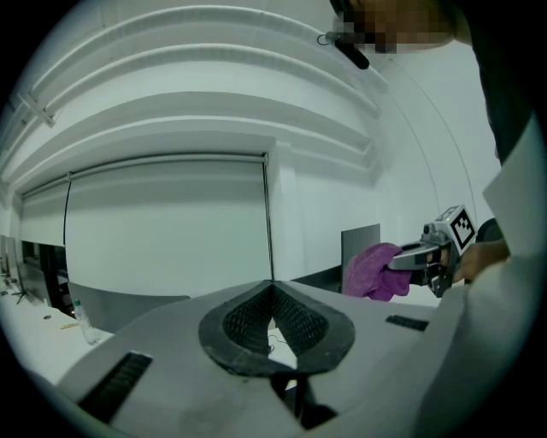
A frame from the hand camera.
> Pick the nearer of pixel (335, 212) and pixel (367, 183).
pixel (335, 212)
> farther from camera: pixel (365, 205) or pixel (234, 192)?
pixel (365, 205)
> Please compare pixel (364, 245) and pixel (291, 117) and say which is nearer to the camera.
pixel (364, 245)
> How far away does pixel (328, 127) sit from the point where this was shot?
34.5 inches
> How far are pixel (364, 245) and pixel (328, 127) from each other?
36.6 inches
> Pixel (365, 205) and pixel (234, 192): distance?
41.7 inches
